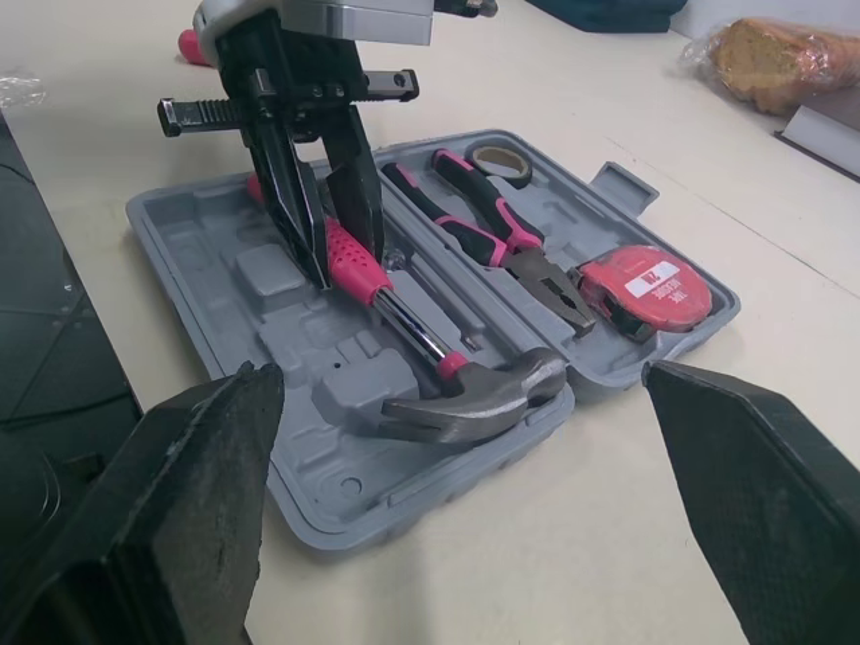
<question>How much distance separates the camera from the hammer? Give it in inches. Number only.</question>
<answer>7.5</answer>
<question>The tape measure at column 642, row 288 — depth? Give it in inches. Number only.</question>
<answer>10.7</answer>
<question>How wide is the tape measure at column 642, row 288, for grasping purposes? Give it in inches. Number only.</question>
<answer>2.3</answer>
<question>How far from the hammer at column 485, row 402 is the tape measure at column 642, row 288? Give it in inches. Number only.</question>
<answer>5.0</answer>
